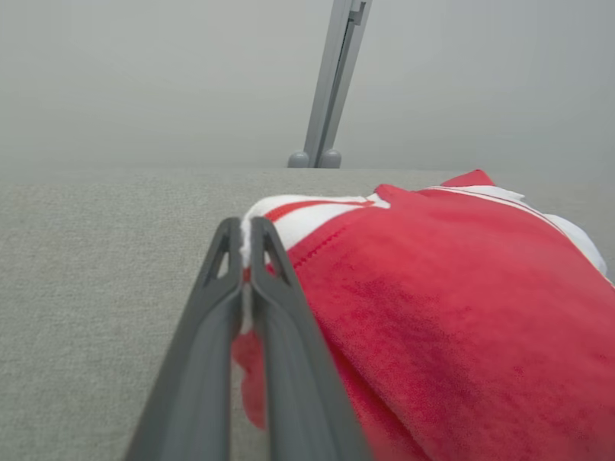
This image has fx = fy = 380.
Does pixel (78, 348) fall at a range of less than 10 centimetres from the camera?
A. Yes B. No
B.
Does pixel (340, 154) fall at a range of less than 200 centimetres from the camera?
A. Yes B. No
A.
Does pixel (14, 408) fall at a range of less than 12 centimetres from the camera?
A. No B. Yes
A.
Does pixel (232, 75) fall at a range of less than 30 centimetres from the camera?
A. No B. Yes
A.
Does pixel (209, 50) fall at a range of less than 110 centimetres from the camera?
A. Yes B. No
A.
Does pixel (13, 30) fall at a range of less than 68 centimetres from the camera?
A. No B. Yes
B.
